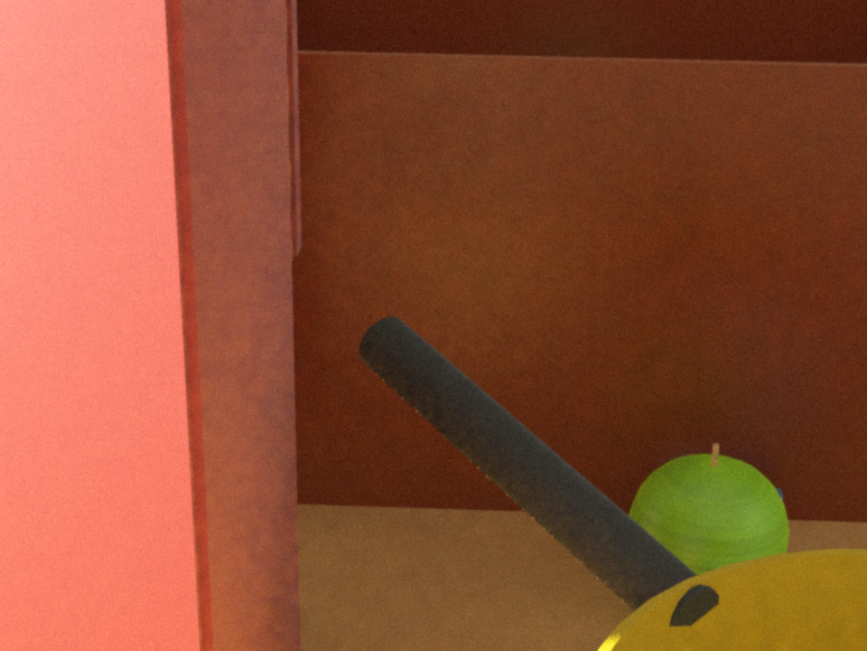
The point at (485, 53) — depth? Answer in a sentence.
It's 35.7 inches away.
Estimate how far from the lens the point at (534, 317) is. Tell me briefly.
Estimated at 27.4 inches.
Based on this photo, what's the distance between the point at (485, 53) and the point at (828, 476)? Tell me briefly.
Best guess: 13.2 inches.
